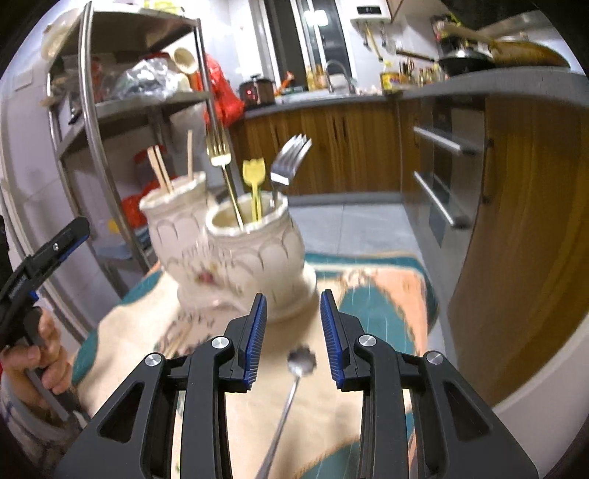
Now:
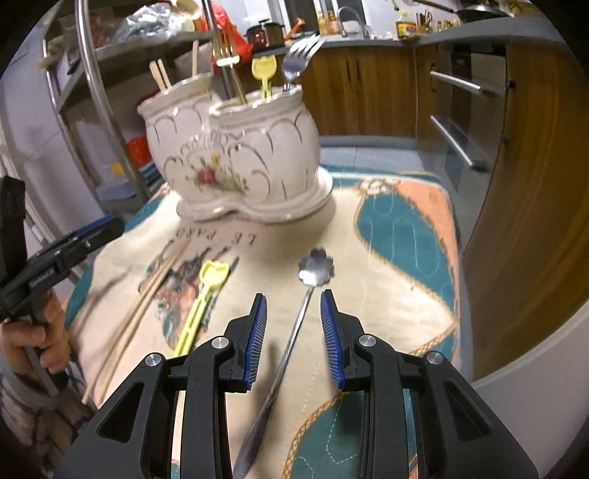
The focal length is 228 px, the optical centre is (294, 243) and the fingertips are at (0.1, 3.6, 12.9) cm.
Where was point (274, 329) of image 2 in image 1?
[269, 410]
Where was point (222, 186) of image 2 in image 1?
[219, 285]
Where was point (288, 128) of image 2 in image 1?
[276, 249]
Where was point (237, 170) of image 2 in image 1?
[233, 279]
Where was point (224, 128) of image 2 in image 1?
[220, 244]
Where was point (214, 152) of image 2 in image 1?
[212, 260]
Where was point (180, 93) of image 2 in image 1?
[179, 201]
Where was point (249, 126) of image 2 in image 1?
[242, 245]
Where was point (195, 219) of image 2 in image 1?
[196, 308]
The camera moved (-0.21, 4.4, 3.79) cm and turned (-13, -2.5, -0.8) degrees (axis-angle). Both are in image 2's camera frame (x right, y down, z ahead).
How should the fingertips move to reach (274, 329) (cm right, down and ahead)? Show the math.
In image 1: (269, 410)
Lens distortion: too large to triangulate
Depth by eye ≈ 14.4 cm
Right of the camera ≈ -1.4 cm
Down from the camera ≈ 5.8 cm
From the fingertips = (right, down, depth) − fingertips = (-1.4, 5.8, 14.4) − (0.1, 3.6, 12.9) = (-1.5, 2.2, 1.5) cm
Between the fingers? no
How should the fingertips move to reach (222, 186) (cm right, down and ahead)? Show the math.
In image 1: (219, 285)
Lens distortion: too large to triangulate
Depth by eye ≈ 20.0 cm
Right of the camera ≈ -6.8 cm
Down from the camera ≈ -5.3 cm
From the fingertips = (right, down, depth) − fingertips = (-6.8, -5.3, 20.0) − (0.1, 3.6, 12.9) = (-6.9, -8.9, 7.1) cm
Between the fingers? no
